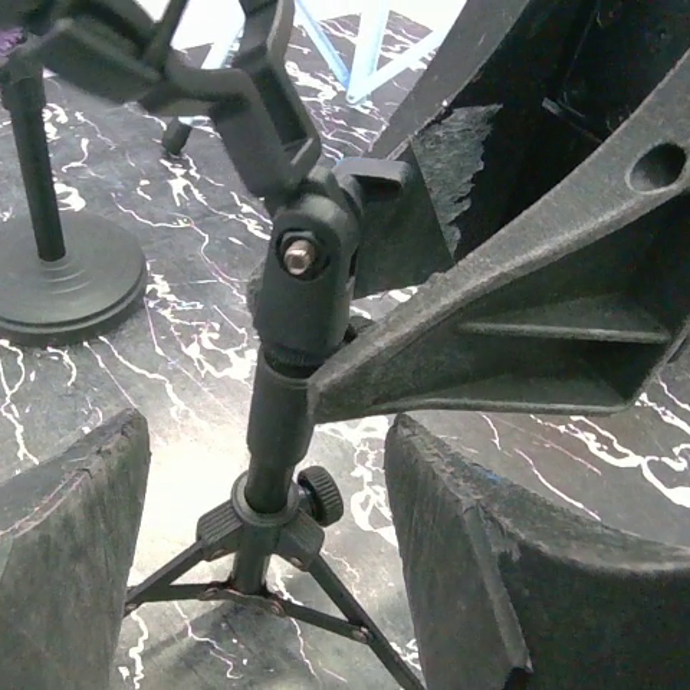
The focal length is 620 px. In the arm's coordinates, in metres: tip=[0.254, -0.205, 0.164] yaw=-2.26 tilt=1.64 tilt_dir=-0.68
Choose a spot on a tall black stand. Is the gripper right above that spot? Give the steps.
Tall black stand: pixel (51, 291)
Where the gripper would land: (224, 644)
Gap right in the image ≈ -0.110 m
Gap up in the image ≈ 0.183 m
Image right, in the arm's axes = (cos(yaw), sin(yaw)) = (cos(-2.26), sin(-2.26)) = (-0.636, -0.772)
Image up, in the arm's axes = (-sin(yaw), cos(yaw)) = (0.772, -0.636)
Move = gap right × image right + gap up × image up = -0.110 × (-0.636, -0.772) + 0.183 × (0.772, -0.636) = (0.211, -0.031) m
Goal = tip + move = (0.254, -0.205) + (0.211, -0.031) = (0.465, -0.236) m
Length of the move = √(0.211² + (-0.031)²) = 0.213 m
Lined up (within 0.02 m)? 0.213 ≥ 0.02, so no
